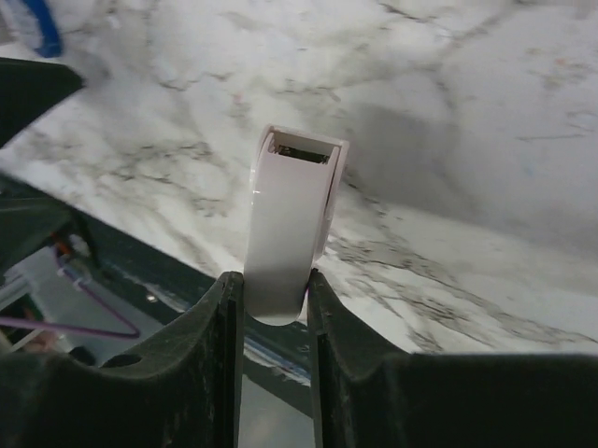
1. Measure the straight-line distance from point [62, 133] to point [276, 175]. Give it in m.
0.277 m
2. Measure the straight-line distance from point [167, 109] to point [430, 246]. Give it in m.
0.157 m
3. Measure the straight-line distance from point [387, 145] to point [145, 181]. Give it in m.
0.189 m
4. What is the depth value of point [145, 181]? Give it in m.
0.283 m
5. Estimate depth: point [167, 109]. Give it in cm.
22.4 cm
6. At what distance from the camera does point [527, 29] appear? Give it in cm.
11.4 cm
